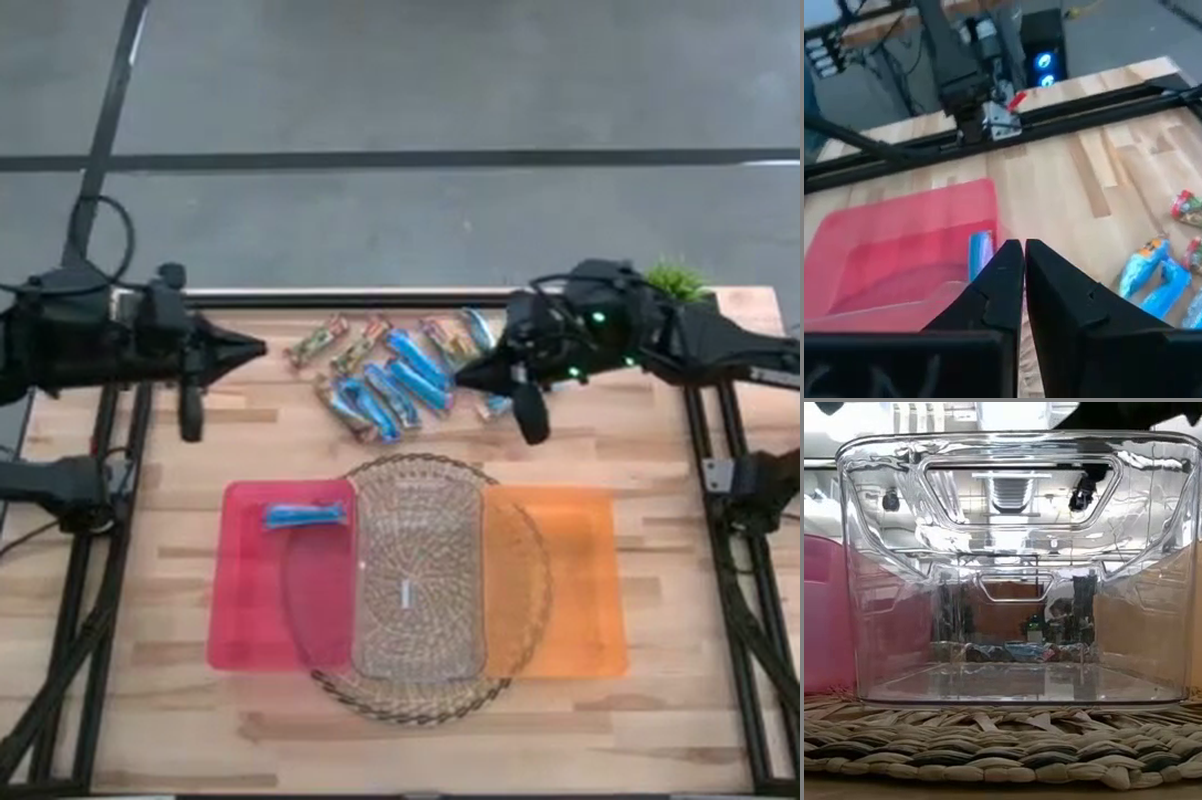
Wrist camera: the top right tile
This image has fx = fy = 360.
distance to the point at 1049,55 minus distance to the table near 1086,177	52.3 inches.
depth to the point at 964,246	19.4 inches.
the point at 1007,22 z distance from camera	69.6 inches.
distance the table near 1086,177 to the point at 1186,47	93.6 inches.
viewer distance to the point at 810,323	14.3 inches.
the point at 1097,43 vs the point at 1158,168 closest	The point at 1158,168.
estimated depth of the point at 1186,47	94.8 inches.
